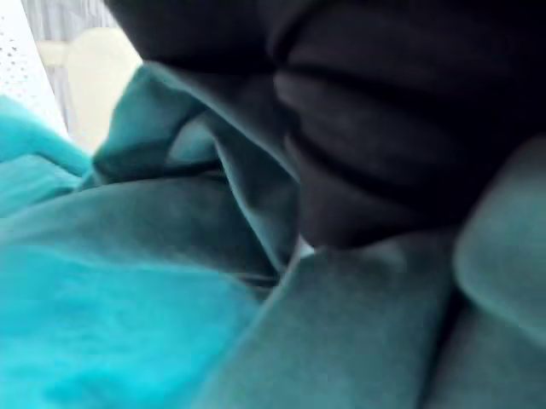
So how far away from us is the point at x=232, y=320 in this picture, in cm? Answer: Approximately 10.3 cm
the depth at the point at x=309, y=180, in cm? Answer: Approximately 6.4 cm
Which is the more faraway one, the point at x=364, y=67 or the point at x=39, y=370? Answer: The point at x=39, y=370
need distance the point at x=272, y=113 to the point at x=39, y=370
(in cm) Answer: Approximately 15.1 cm
